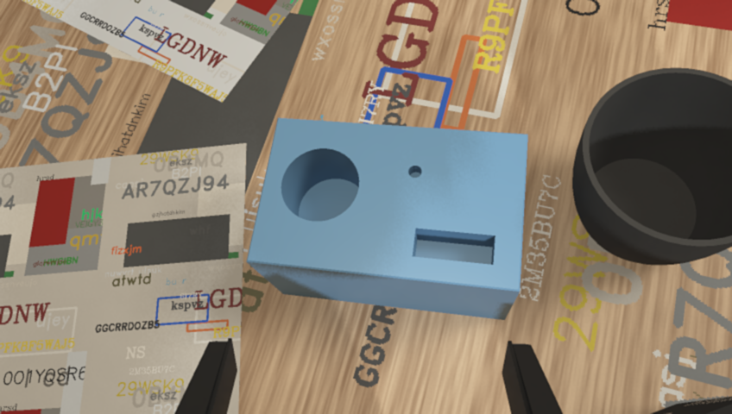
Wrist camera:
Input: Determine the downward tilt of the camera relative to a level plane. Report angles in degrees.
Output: 68°
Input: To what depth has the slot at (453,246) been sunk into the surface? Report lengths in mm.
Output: 13 mm
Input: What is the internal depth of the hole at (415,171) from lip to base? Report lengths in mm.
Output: 6 mm
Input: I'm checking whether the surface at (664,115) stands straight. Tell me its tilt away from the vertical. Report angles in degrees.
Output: 9°
